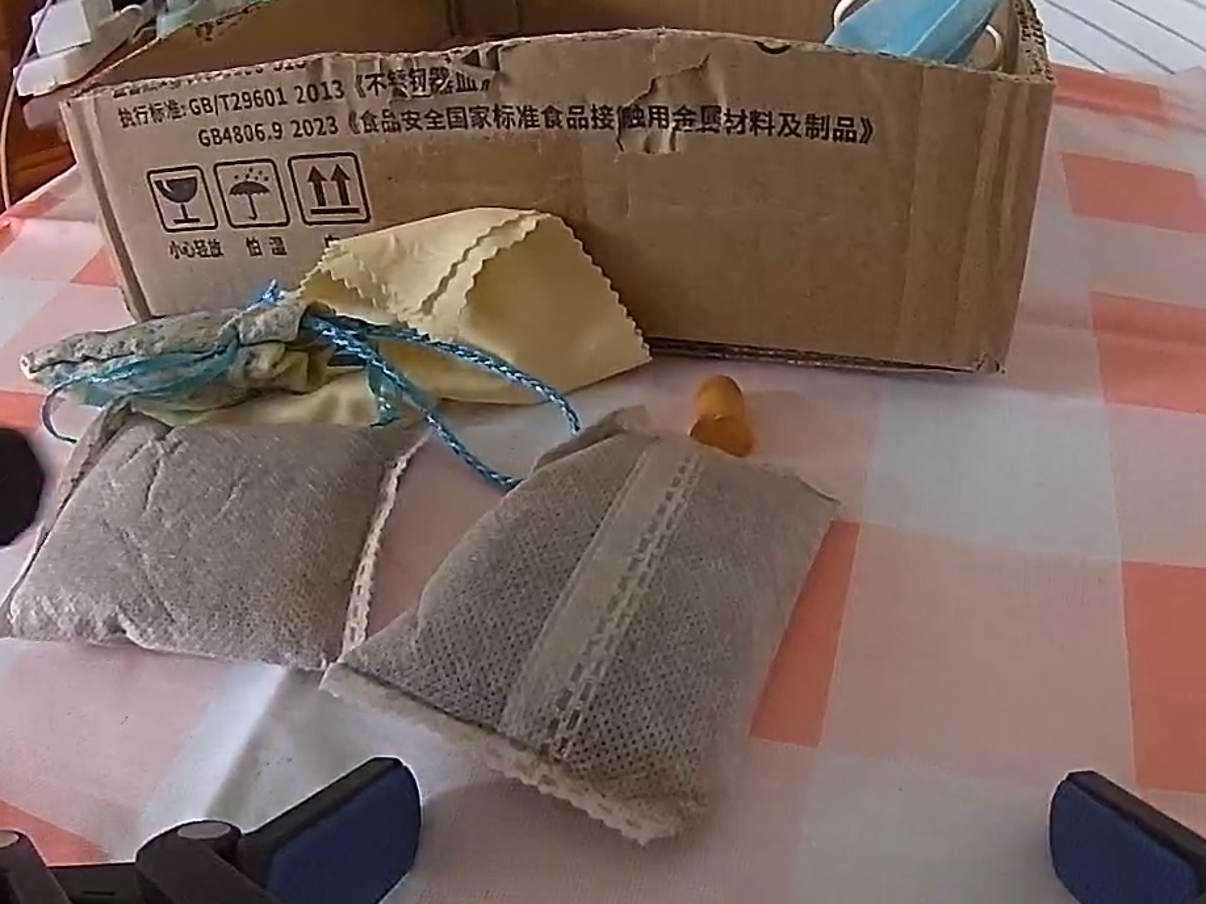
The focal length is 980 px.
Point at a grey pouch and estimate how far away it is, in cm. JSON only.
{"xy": [599, 631], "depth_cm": 15.5}
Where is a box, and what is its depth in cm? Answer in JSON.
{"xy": [767, 192], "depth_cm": 20.0}
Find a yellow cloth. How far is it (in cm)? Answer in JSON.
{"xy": [505, 280], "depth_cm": 20.4}
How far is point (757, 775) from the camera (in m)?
0.159
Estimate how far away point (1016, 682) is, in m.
0.173
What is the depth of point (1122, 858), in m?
0.112
